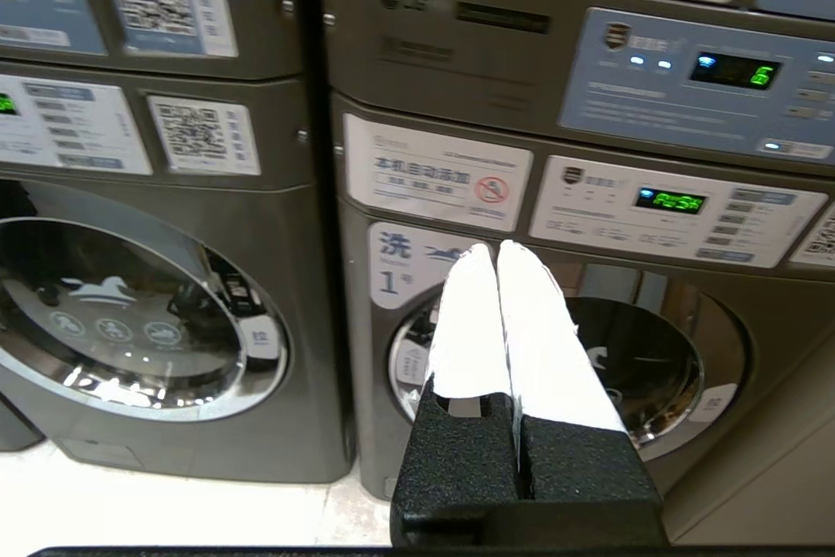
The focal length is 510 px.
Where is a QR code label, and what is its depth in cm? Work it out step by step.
Position in the image: (206, 128)
Edge pixels: (159, 133), (253, 138)
Size in the image = √((253 - 159)² + (138 - 133)²) = 94 px
Physical size ≈ 10.1 cm
Distance = focal length · physical size / size in the image = 510 · 10.1 / 94 = 54.8 cm
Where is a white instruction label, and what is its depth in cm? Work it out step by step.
Position in the image: (449, 179)
Edge pixels: (347, 157), (522, 193)
Size in the image = √((522 - 347)² + (193 - 157)²) = 179 px
Physical size ≈ 19.0 cm
Distance = focal length · physical size / size in the image = 510 · 19.0 / 179 = 54.1 cm
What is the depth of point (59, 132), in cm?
53.0
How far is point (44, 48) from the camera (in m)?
0.466
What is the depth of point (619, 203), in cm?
51.9
